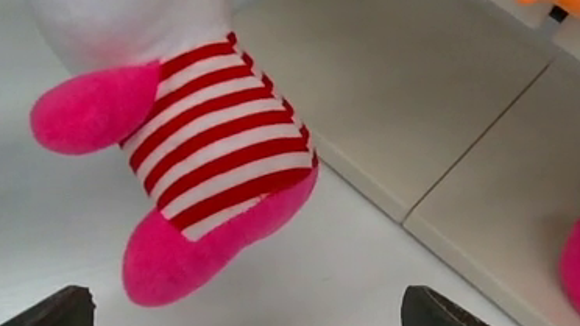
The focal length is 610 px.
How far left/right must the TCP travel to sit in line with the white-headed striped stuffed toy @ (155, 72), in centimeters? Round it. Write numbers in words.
Four centimetres left.
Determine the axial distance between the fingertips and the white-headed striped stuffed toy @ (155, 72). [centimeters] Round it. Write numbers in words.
Twelve centimetres.
